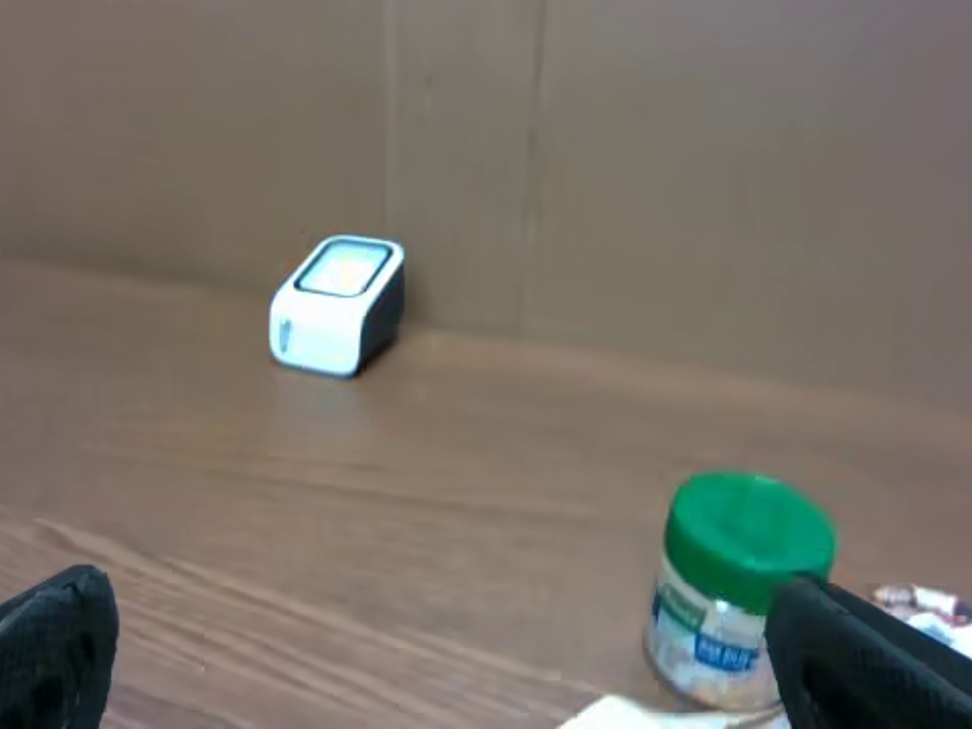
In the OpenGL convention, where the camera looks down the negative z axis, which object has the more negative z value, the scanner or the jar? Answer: the scanner
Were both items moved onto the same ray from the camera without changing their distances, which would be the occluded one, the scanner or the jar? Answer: the scanner
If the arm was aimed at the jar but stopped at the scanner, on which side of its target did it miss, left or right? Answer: left
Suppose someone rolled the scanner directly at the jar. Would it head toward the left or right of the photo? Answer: right
